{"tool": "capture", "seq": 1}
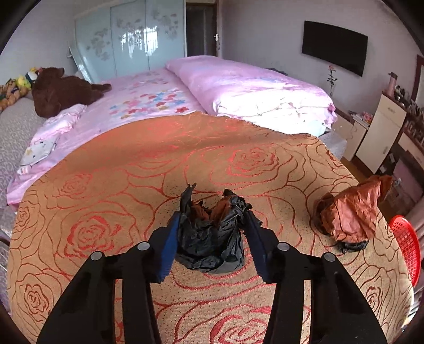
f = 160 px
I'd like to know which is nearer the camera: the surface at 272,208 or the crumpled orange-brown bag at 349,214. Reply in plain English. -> The crumpled orange-brown bag at 349,214 is closer to the camera.
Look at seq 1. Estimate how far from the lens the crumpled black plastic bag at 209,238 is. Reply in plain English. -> I'd say 10.2 cm.
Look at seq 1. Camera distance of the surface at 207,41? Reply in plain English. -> 266.1 cm from the camera.
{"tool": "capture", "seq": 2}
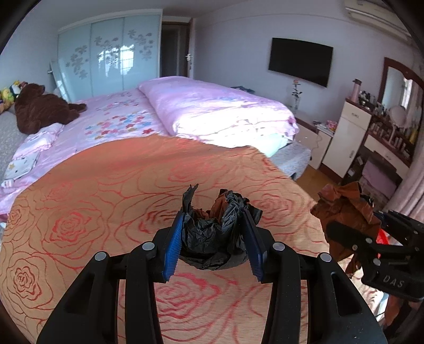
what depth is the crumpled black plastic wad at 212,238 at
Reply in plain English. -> About 9.8 cm from the camera.
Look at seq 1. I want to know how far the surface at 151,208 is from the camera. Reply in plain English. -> That's 16.1 cm.
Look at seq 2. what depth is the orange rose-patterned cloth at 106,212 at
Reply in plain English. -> Maybe 19.4 cm.
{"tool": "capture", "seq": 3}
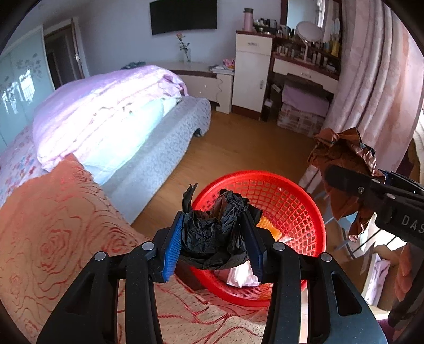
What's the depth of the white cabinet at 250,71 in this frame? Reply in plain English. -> Depth: 107.5 cm.
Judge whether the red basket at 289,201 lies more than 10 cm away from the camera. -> yes
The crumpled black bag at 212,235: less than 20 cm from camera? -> yes
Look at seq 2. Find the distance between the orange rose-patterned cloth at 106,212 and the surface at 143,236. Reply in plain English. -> I get 7.3 cm.
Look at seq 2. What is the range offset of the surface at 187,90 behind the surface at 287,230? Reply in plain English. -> The gap is 74.0 cm.
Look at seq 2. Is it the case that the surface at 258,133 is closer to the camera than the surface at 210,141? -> no
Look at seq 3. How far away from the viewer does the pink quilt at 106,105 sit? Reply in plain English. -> 53.2 cm from the camera.
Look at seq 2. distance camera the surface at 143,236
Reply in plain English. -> It's 17.6 cm away.
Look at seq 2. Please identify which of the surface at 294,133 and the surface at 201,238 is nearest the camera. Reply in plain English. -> The surface at 201,238, I think.
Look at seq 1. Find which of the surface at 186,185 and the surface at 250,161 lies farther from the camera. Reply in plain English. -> The surface at 250,161 is more distant.
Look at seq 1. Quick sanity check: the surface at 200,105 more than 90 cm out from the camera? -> no
